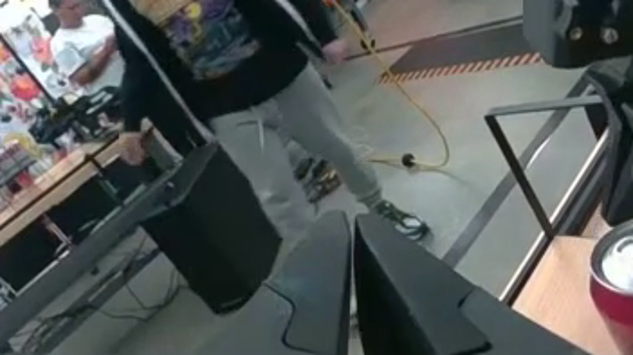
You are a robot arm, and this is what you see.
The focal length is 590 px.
camera depth of the spot at (401, 343): 0.07 meters
straight-line distance the spot at (518, 217) to the spot at (255, 336): 2.13 meters
deeper object, the spot at (87, 101) vs the spot at (303, 300): The spot at (87, 101)
measured depth of the spot at (534, 148): 2.35 meters
point-to-point distance the spot at (87, 101)–the spot at (552, 173): 2.33 meters
the spot at (518, 217) z distance from camera: 2.07 meters
